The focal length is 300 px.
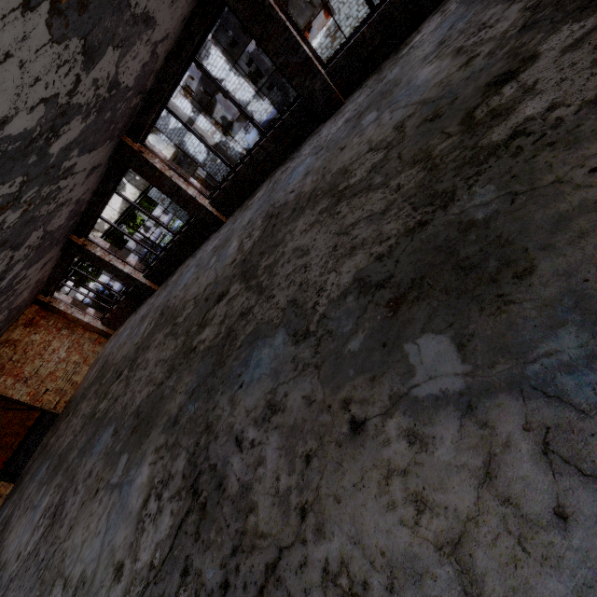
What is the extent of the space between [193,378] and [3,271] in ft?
19.3

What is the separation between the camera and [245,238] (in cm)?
618

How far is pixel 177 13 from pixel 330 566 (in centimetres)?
777

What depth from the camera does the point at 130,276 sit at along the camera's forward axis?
11.0 m

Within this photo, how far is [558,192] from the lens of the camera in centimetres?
170

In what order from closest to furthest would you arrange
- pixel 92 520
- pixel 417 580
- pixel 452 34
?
pixel 417 580, pixel 92 520, pixel 452 34

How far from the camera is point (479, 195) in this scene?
6.96 ft

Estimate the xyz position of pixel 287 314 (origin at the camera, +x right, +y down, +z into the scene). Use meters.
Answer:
(-0.11, 0.17, 3.14)

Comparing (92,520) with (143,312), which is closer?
(92,520)

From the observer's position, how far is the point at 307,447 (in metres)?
1.97

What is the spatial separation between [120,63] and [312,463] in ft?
20.3

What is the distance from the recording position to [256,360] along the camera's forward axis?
10.1ft

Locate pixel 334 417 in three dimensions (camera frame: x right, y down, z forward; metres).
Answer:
(0.23, 0.78, 1.95)

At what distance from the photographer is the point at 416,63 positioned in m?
4.62

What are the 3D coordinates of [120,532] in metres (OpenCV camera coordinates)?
(-1.86, 2.44, 3.12)

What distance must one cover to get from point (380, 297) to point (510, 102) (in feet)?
6.45

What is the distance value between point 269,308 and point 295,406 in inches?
58.8

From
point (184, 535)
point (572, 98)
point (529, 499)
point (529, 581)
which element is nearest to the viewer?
point (529, 581)

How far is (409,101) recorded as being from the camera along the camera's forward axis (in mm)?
4008

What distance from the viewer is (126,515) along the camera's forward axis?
3.23 m

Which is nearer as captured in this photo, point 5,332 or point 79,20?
point 79,20

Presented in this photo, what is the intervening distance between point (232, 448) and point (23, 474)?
12.0 metres
